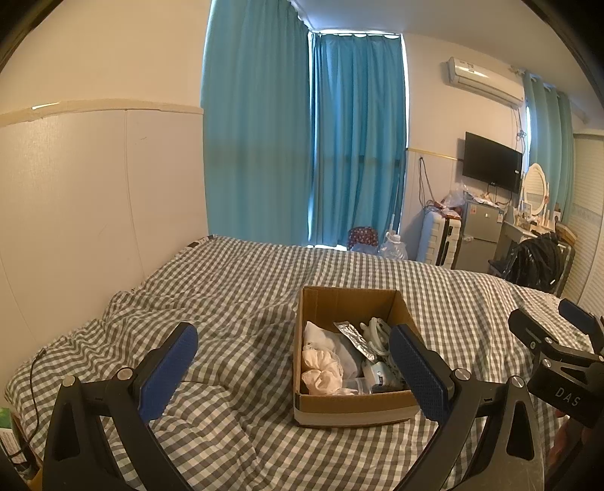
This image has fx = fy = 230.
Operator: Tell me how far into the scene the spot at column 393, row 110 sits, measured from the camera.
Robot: ~173.4 cm
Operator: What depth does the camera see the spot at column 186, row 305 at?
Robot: ~48.1 cm
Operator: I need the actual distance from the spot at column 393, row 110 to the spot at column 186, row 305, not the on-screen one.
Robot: ~229.9 cm
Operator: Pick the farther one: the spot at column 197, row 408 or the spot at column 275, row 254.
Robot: The spot at column 275, row 254
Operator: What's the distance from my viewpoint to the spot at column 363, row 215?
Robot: ~226.8 cm
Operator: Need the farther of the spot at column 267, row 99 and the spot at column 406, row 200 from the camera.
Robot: The spot at column 406, row 200
